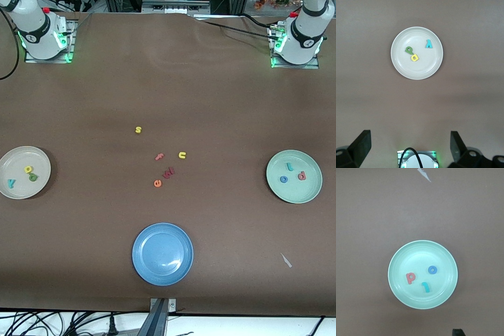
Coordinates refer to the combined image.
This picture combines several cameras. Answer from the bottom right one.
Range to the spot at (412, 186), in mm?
576 millimeters
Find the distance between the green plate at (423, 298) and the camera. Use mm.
571 millimeters
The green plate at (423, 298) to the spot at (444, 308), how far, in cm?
7.4 centimeters
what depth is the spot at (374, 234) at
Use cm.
57.5 centimeters
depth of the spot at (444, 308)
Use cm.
58.5 centimeters
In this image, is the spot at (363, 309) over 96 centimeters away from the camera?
no
